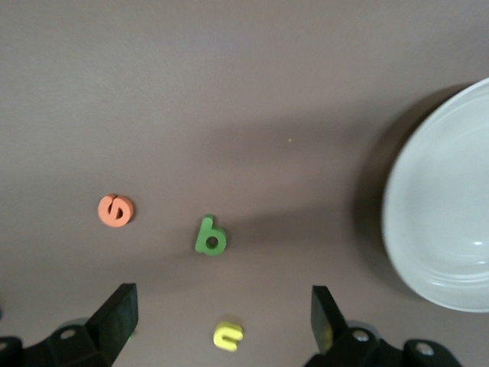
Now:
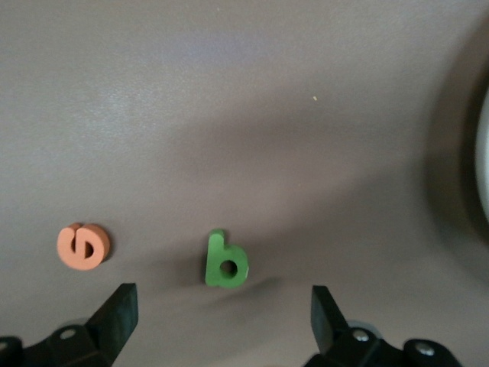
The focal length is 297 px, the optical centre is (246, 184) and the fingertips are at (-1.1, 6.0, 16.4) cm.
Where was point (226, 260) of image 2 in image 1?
[212, 236]
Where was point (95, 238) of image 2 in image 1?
[125, 207]
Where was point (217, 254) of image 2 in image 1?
[206, 231]
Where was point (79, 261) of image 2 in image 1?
[112, 220]
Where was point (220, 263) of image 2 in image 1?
[207, 237]
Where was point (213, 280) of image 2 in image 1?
[200, 248]
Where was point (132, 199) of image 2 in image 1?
[155, 182]
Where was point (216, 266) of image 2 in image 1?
[204, 239]
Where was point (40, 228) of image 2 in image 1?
[87, 192]
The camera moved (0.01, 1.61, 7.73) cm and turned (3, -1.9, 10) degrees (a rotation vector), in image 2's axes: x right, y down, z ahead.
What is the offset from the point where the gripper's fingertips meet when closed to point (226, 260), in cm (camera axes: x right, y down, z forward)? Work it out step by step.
In image 1: (212, 236)
Lens distortion: small
Without the rotation = (212, 236) rotated by (-3, 1.9, -10) degrees = (233, 256)
Parallax in x = 233 − 226 = 7 px, too small to triangulate
Depth by eye ≈ 17.4 cm
Right of the camera = (x − centre x) × depth ÷ focal length = (226 − 246) × 17.4 ÷ 297 = -1.2 cm
Down from the camera = (y − centre y) × depth ÷ focal length = (260 − 184) × 17.4 ÷ 297 = 4.5 cm
From the fingertips = (right, down, depth) − fingertips = (-1.2, 4.5, 17.4) − (-1.1, 6.0, 16.4) = (-0.1, -1.5, 1.0) cm
Is that point where the fingertips would close? maybe
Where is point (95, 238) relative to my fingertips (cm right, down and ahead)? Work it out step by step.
In image 1: (125, 207)
Lens distortion: small
Without the rotation = (125, 207) rotated by (-3, 1.9, -10) degrees = (143, 242)
Parallax in x = 143 − 95 = 48 px
Pixels from centre = 143 − 246 = -103 px
Depth = (focal length × move right − pixels from centre × move ahead) ÷ parallax = (297 × 0.01 − (-103) × 7.73) ÷ 48 = (2.97 − (-796.19)) ÷ 48 = 799.16 ÷ 48 = 16.6 cm
Right of the camera = (x − centre x) × depth ÷ focal length = (95 − 246) × 16.6 ÷ 297 = -8.4 cm
Down from the camera = (y − centre y) × depth ÷ focal length = (238 − 184) × 16.6 ÷ 297 = 3.0 cm
From the fingertips = (right, down, depth) − fingertips = (-8.4, 3.0, 16.6) − (-1.1, 6.0, 16.4) = (-7.3, -3.0, 0.2) cm
Is that point where the fingertips would close? no
